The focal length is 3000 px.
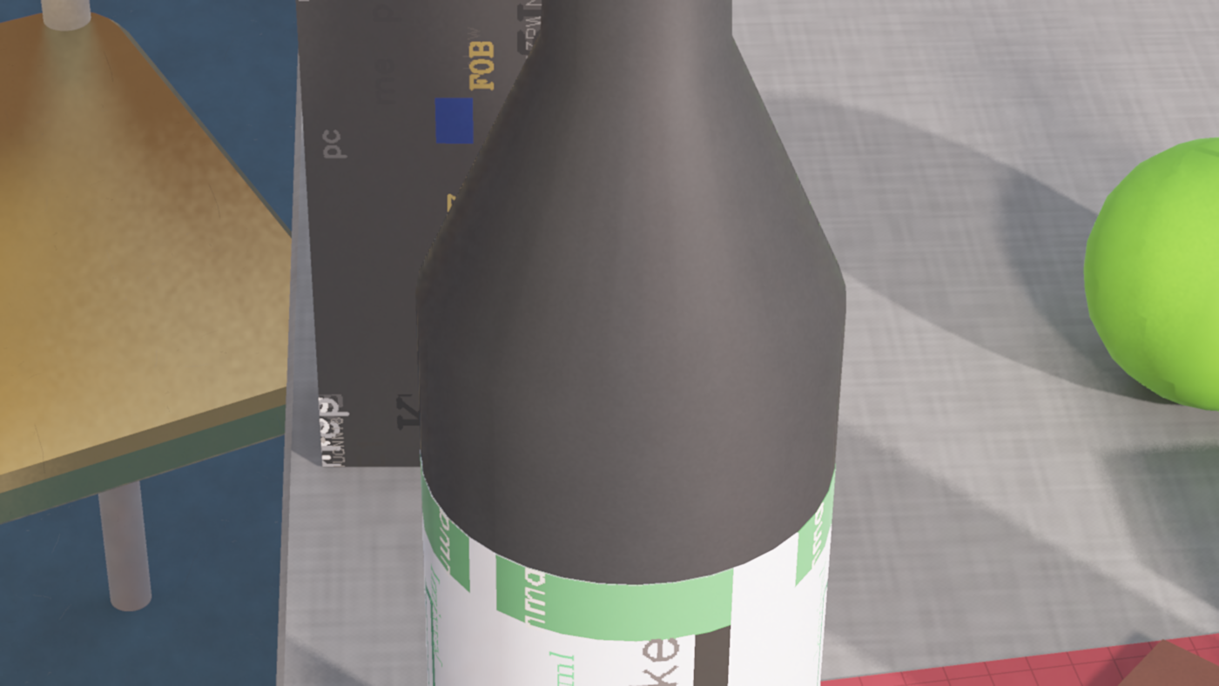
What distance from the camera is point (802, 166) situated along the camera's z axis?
35.52 inches

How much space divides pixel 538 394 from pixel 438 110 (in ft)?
0.75

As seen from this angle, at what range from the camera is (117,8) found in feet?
8.90

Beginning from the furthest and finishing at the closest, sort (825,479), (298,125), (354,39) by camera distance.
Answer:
1. (298,125)
2. (354,39)
3. (825,479)

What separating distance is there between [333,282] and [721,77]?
0.892ft

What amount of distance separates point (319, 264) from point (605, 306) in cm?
26.1

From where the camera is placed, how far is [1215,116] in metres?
0.93

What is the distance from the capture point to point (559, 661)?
1.746 feet

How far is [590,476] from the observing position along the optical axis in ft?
1.66

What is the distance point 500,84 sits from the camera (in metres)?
0.71

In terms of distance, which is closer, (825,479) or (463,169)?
(825,479)

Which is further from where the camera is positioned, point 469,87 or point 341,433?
point 341,433

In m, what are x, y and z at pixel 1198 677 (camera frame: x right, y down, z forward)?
(0.139, 0.079, 0.707)

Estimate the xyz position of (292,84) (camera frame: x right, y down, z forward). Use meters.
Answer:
(-0.276, -0.226, 2.611)

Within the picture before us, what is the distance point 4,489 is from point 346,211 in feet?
2.47

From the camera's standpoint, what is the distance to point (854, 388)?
814 millimetres

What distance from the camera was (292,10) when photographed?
2.71 m

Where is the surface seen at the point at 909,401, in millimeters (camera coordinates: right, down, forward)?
(81, 16, 809)

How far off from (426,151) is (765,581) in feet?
0.74

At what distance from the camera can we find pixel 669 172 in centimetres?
48.9

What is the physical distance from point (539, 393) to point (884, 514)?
0.937 ft

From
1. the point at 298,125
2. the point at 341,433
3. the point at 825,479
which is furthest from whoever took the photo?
the point at 298,125

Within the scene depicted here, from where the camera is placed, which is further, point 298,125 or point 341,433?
point 298,125
